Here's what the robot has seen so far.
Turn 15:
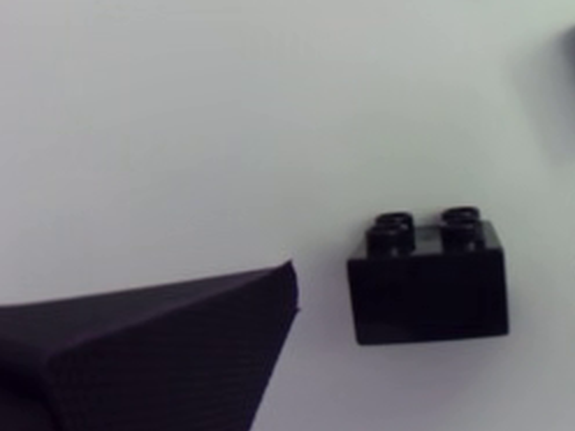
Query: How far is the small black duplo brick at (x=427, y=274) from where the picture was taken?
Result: 3.9 inches
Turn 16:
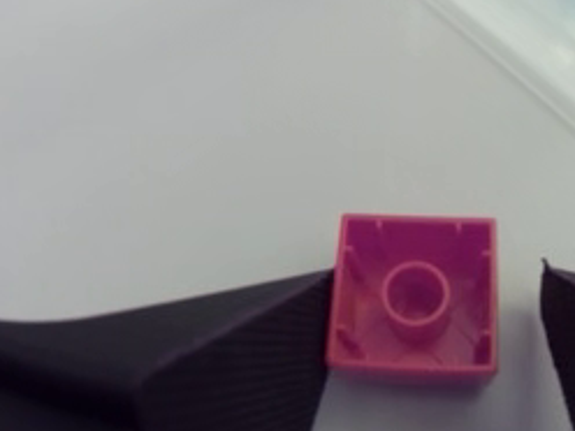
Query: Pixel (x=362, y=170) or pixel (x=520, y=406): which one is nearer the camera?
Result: pixel (x=520, y=406)
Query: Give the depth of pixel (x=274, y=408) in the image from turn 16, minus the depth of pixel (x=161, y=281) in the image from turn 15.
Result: -3.1 inches
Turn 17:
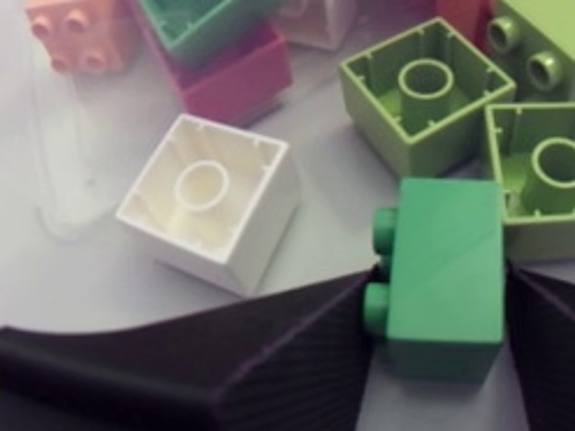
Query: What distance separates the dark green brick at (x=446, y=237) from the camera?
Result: 3.6 inches
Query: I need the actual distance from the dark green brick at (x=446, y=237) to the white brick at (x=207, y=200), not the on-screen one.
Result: 2.2 inches
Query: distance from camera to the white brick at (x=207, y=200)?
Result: 4.7 inches
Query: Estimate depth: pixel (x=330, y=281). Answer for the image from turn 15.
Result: 5.5 inches
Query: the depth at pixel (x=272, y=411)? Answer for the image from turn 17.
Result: 2.2 inches
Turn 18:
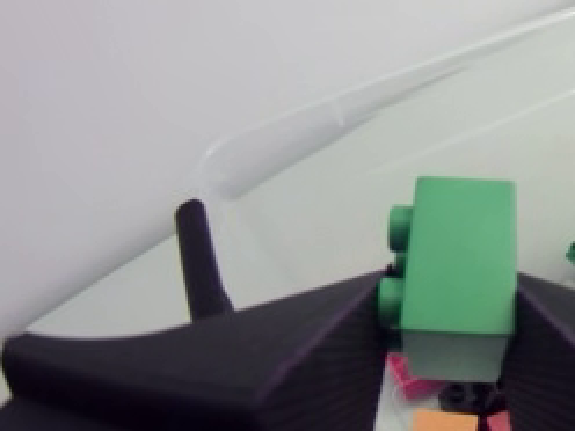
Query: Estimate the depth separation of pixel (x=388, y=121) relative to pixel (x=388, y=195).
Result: 2.7 inches
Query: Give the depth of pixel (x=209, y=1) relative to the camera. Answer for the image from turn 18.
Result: 15.3 inches
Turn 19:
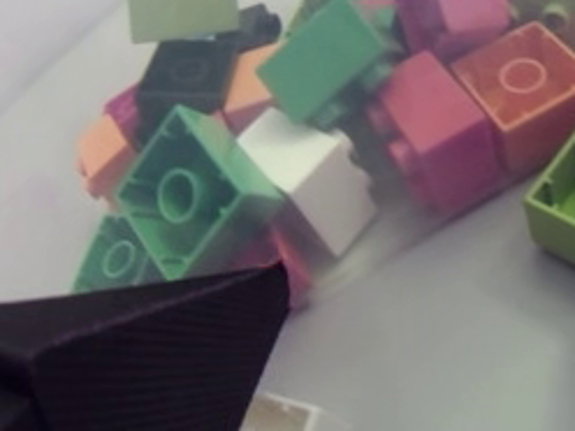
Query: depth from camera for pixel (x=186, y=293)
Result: 3.1 inches
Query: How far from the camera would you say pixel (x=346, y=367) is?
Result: 5.3 inches
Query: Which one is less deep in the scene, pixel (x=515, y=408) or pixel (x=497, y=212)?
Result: pixel (x=515, y=408)
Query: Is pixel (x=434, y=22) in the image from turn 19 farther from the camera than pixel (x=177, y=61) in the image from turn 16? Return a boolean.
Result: false
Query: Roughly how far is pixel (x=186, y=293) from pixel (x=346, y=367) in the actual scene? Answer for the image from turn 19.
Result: 2.7 inches
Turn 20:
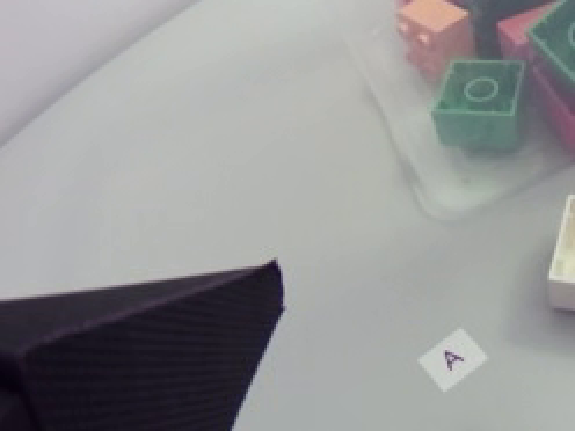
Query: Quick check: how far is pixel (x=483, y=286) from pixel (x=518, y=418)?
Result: 1.9 inches
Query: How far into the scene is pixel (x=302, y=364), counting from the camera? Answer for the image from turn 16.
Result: 3.4 inches
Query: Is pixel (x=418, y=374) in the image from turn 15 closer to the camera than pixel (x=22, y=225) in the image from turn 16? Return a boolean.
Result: true
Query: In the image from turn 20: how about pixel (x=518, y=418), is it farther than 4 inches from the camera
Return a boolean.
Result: true
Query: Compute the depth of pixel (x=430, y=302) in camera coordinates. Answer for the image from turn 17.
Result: 3.4 inches
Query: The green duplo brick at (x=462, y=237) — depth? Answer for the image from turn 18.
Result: 3.6 inches
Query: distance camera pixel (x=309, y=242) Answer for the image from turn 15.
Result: 5.5 inches
